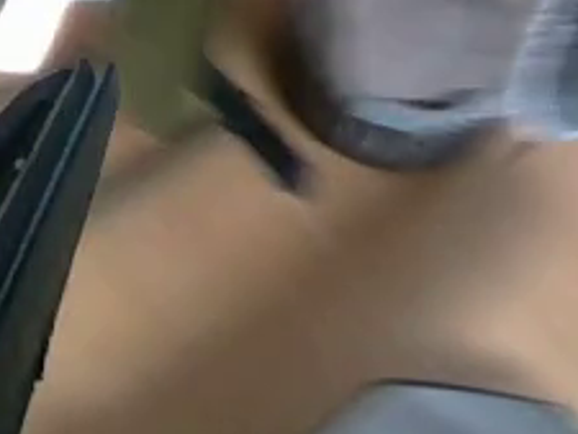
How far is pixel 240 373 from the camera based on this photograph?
84.7 centimetres

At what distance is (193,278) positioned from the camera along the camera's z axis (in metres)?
0.877

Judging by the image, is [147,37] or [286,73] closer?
[147,37]

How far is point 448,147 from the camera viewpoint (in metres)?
1.003

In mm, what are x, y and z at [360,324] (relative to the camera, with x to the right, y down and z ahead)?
(76, 110, 889)

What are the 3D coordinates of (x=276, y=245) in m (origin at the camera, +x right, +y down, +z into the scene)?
(-0.013, 0.027, 0.909)

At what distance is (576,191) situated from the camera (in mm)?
1012

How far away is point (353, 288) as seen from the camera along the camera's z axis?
0.903 m

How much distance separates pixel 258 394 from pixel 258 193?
218 millimetres

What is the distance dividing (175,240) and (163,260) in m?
0.027

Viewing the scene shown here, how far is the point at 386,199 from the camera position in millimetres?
957

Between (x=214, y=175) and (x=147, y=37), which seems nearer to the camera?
(x=147, y=37)

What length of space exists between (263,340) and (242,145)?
0.734 ft

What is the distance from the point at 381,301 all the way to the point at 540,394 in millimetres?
195

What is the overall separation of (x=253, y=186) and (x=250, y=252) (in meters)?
0.080

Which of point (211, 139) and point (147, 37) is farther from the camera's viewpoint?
point (211, 139)

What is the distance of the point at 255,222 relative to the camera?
917 mm

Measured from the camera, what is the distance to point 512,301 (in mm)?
929

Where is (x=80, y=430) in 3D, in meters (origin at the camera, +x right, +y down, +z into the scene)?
(-0.188, 0.191, 0.799)

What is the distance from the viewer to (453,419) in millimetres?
609

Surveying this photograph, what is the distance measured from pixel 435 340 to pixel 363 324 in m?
0.079
